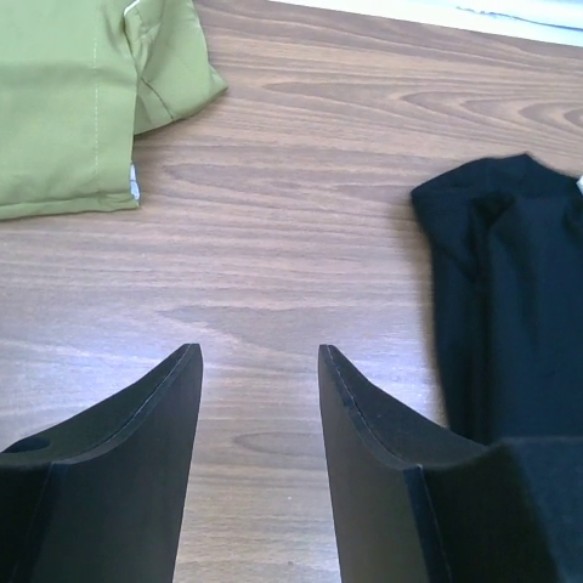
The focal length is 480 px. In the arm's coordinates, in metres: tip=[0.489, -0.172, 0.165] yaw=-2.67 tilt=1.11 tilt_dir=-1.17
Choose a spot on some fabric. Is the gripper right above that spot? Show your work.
Fabric: at (17, 100)
Spot straight below the gripper: (235, 383)
Offset right in the image: about -0.123 m
Offset up in the image: about 0.146 m
Image right, in the arm's axes = (cos(yaw), sin(yaw)) = (cos(-2.67), sin(-2.67)) = (-0.891, -0.454)
Image up, in the arm's axes = (-sin(yaw), cos(yaw)) = (0.454, -0.891)
Move = offset right * image right + offset up * image up = -0.123 * (-0.891, -0.454) + 0.146 * (0.454, -0.891) = (0.176, -0.074) m
Target = tip + move = (0.489, -0.172) + (0.176, -0.074) = (0.665, -0.246) m
Length of the move = sqrt(0.176^2 + (-0.074)^2) = 0.191 m
Lined up (within 0.02 m)? 0.191 >= 0.02, so no
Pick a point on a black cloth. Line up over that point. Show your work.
Black cloth: at (549, 272)
Spot straight below the gripper: (235, 383)
Offset right in the image: about 0.196 m
Offset up in the image: about 0.068 m
Image right, in the arm's axes = (cos(yaw), sin(yaw)) = (cos(-2.67), sin(-2.67)) = (-0.891, -0.454)
Image up, in the arm's axes = (-sin(yaw), cos(yaw)) = (0.454, -0.891)
Move = offset right * image right + offset up * image up = 0.196 * (-0.891, -0.454) + 0.068 * (0.454, -0.891) = (-0.144, -0.150) m
Target = tip + move = (0.489, -0.172) + (-0.144, -0.150) = (0.345, -0.322) m
Length of the move = sqrt((-0.144)^2 + (-0.150)^2) = 0.208 m
Lined up before the move (within 0.02 m)? 0.208 >= 0.02, so no
